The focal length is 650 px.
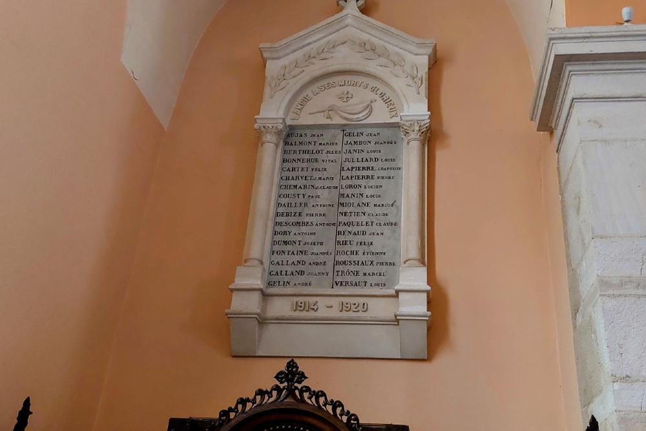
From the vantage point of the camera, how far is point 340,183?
12.0 ft

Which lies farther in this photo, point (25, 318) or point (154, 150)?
point (154, 150)

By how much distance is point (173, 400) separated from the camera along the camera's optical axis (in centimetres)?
321

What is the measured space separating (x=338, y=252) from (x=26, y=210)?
1513 millimetres

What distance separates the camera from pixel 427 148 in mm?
3766

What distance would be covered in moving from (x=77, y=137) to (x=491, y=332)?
7.33 feet

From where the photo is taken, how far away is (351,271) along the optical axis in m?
3.37

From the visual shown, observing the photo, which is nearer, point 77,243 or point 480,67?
point 77,243

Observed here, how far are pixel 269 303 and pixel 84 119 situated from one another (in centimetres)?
129

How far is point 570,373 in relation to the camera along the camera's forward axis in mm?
2885

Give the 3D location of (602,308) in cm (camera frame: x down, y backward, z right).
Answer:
(35, -242, 104)

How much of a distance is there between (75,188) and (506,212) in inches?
87.7

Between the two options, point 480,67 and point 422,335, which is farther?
point 480,67

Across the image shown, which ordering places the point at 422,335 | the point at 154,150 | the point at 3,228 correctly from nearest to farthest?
the point at 3,228 < the point at 422,335 < the point at 154,150

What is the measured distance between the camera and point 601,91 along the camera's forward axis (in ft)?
9.48

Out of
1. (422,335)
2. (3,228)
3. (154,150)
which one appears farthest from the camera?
(154,150)

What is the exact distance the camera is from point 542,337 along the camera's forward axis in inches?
125

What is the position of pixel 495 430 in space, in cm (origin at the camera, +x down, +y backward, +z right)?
(98, -296, 78)

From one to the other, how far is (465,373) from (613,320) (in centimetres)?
89

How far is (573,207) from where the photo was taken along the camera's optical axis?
2900 millimetres

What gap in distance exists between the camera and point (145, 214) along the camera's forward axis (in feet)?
12.5

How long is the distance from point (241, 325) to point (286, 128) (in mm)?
1262

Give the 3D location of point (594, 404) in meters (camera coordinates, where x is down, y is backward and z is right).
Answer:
(0.72, -2.48, 1.04)
